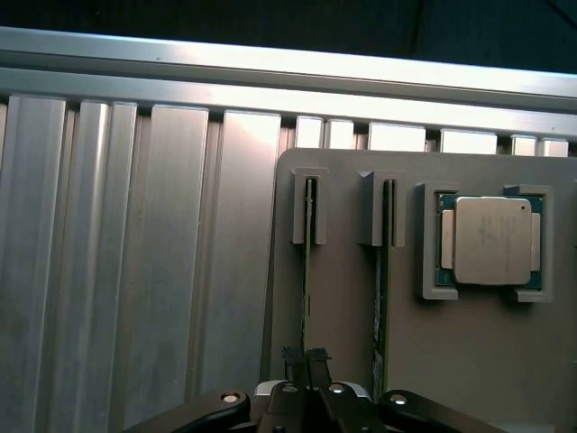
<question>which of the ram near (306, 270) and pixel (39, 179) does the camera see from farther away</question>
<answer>The farther one is pixel (39, 179).</answer>
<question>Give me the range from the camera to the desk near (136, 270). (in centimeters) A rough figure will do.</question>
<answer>Close to 19 centimeters.</answer>
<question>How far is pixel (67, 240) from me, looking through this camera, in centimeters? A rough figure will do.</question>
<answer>The depth is 19 centimeters.</answer>
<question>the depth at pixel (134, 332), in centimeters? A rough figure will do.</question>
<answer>That's 19 centimeters.</answer>
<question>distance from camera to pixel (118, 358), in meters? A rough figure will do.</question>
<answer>Roughly 0.19 meters.</answer>
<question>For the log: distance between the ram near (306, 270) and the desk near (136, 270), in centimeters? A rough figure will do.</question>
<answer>Looks like 10 centimeters.</answer>
